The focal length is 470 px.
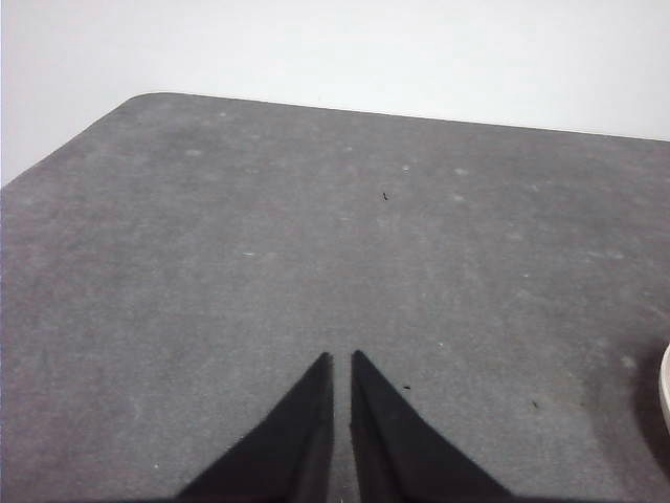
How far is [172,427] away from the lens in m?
0.244

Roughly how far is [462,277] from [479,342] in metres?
0.074

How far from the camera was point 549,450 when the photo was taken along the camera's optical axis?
0.250 metres

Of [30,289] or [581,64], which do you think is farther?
[581,64]

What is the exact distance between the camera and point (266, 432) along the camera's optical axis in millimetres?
84

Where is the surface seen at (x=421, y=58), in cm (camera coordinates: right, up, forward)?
(11.2, 27.7, 68.2)

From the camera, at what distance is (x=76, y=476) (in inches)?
8.57

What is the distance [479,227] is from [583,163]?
0.875 feet

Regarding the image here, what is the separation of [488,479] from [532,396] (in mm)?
234

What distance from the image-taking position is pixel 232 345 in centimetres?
29.5

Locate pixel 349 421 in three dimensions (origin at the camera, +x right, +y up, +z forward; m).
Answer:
(0.003, -0.091, 0.256)

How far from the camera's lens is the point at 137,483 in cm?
21.8

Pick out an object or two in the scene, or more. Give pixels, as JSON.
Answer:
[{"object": "white plate", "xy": [667, 391]}]

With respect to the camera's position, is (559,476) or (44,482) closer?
(44,482)

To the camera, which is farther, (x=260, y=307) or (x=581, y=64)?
(x=581, y=64)

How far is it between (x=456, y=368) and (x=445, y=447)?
22.6 centimetres

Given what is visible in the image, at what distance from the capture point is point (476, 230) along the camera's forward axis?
44.7cm

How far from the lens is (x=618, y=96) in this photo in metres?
0.707
